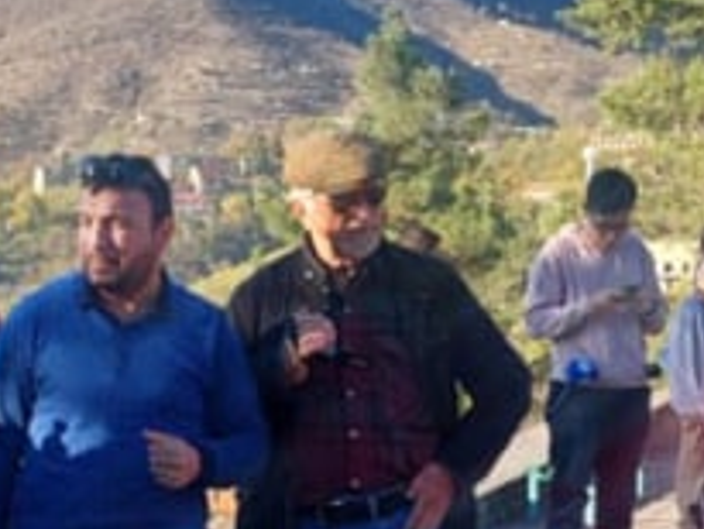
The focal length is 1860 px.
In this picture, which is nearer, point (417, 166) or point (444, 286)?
point (444, 286)

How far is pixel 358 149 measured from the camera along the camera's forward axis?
163 inches

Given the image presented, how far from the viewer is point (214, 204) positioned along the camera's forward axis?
131 ft

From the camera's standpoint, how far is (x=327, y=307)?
4.12m

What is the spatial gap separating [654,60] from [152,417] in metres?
27.1

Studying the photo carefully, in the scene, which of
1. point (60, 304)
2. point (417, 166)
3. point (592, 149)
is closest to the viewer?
point (60, 304)

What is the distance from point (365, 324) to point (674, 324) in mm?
5123

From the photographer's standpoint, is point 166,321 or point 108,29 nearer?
point 166,321

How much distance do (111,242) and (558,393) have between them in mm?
3603

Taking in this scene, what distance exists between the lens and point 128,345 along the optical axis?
3.87 metres

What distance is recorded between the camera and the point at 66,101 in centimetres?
5736

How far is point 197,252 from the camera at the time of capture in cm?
3749

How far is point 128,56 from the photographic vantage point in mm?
63033

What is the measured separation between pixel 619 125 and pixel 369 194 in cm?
2607

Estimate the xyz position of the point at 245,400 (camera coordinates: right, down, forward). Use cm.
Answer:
(-23, 29, 397)

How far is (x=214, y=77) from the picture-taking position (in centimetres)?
5980

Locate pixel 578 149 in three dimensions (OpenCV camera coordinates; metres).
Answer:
(5.07, -2.60, 43.30)

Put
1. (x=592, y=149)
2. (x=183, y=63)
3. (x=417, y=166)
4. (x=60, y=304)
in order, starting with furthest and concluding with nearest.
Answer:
(x=183, y=63)
(x=592, y=149)
(x=417, y=166)
(x=60, y=304)

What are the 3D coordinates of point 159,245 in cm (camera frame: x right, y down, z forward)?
(-41, -4, 391)

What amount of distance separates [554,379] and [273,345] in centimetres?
317

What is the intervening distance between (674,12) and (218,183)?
17.0 meters

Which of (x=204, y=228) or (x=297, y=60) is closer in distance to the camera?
(x=204, y=228)

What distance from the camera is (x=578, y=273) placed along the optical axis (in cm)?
715
